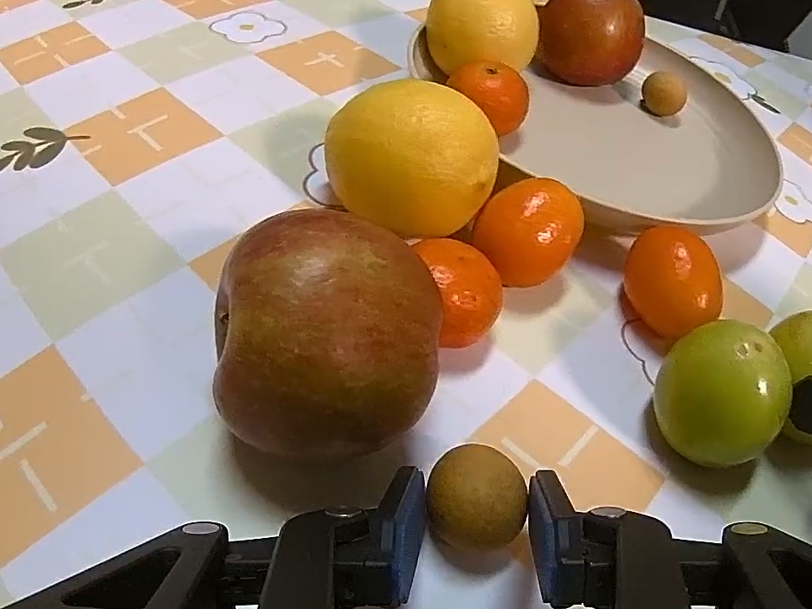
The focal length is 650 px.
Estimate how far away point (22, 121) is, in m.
0.23
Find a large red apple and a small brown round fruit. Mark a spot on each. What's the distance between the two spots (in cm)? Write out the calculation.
Large red apple: at (328, 333), depth ≈ 13.9 cm
Small brown round fruit: at (478, 495), depth ≈ 15.2 cm
Gap across the image ≈ 5.1 cm
Depth gap = 15.2 − 13.9 = 1.3 cm
Straight-line distance = √(gap across the image² + depth gap²) = √(5.1² + 1.3²) = 5.3 cm
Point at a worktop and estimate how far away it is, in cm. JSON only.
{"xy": [54, 179], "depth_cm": 21.6}
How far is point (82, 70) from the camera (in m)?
0.27
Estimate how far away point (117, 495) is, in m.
0.15
